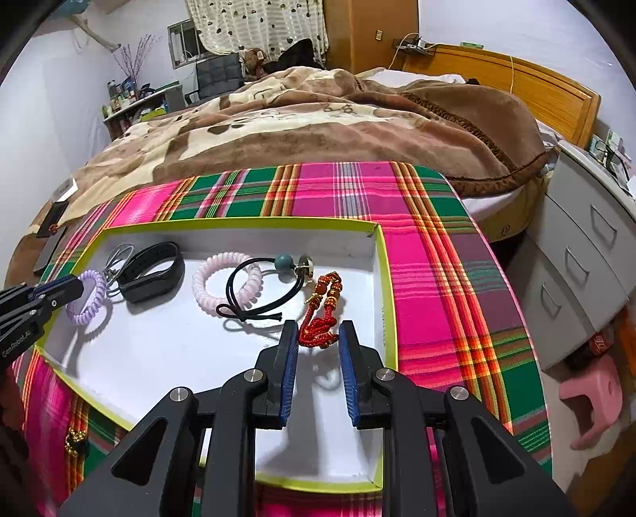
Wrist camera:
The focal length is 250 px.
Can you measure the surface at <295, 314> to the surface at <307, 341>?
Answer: 26 mm
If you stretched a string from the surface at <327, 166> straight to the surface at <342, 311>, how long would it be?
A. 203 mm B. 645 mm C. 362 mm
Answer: A. 203 mm
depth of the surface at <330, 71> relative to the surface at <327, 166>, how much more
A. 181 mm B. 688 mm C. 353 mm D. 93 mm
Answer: B. 688 mm
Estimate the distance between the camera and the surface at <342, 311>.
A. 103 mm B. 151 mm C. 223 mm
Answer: B. 151 mm
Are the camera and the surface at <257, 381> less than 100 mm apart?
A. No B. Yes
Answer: B. Yes
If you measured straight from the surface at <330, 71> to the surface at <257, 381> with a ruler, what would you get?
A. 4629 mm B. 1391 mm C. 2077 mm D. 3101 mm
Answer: B. 1391 mm
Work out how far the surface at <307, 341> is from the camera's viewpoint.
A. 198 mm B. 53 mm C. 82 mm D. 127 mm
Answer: D. 127 mm
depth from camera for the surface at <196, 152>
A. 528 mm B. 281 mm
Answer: A. 528 mm
